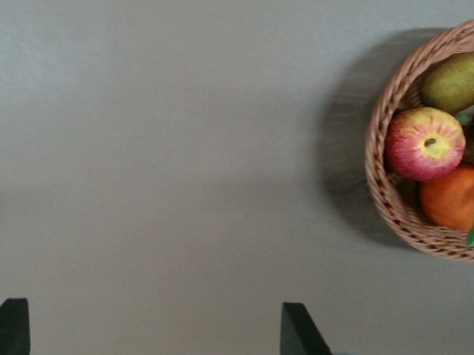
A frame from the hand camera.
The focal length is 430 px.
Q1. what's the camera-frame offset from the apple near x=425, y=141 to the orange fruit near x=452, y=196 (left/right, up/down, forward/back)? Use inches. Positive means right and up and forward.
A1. 1.3, -2.1, 0.5

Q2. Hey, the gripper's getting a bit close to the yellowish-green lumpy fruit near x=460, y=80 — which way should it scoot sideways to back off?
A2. left

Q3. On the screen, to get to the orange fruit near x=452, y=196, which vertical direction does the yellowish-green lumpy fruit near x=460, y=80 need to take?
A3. down

